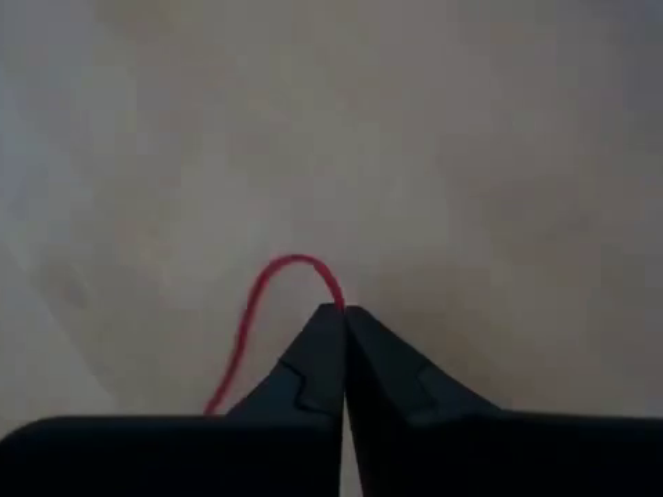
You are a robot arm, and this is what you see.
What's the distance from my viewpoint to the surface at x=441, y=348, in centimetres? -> 13.2 centimetres.
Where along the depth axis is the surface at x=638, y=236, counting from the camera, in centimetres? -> 12.6 centimetres.
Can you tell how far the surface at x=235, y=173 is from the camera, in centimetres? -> 14.8 centimetres.
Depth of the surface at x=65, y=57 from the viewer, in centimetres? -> 16.5 centimetres.
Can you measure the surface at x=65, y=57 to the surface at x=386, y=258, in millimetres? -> 144 millimetres.
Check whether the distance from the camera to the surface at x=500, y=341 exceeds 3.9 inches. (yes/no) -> Yes.
